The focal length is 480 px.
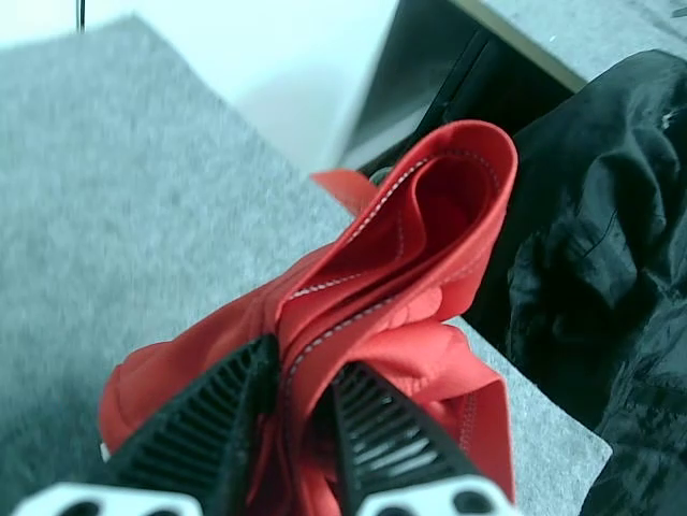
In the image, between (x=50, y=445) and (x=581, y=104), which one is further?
(x=581, y=104)

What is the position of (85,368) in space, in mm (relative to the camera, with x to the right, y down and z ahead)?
(-168, 69, 306)

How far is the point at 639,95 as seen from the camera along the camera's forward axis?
1.691 ft

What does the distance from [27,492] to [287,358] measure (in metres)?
0.24

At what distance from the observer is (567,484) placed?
1.205 feet

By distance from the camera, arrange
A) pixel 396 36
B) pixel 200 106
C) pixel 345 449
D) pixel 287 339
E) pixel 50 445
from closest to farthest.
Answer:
pixel 345 449 < pixel 287 339 < pixel 50 445 < pixel 200 106 < pixel 396 36

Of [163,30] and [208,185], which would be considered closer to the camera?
[208,185]

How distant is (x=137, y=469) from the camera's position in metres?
0.08

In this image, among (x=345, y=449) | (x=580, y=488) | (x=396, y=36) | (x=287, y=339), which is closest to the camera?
(x=345, y=449)

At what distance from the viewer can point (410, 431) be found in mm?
90

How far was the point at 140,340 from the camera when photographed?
1.077 feet

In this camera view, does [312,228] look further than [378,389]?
Yes

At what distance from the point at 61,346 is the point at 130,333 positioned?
0.132 feet

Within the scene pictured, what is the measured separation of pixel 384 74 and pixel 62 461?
0.95 m

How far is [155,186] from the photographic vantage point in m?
0.40

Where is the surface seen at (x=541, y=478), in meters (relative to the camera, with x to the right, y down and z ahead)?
(0.142, 0.164, 0.363)

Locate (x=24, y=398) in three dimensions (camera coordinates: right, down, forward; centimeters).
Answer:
(-19.2, 8.2, 28.4)

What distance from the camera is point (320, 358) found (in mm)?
111

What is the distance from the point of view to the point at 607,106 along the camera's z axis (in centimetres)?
52.9

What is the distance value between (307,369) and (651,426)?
21.04 inches

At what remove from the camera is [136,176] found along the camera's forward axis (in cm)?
40.2

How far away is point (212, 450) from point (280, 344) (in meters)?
0.04

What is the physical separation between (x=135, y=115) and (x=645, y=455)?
0.60 meters
